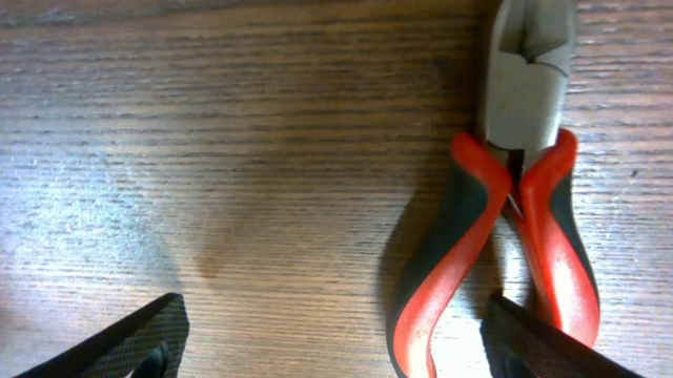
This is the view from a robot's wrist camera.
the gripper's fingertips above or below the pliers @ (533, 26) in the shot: Below.
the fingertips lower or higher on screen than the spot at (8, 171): Lower.
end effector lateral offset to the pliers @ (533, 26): 31 millimeters right.
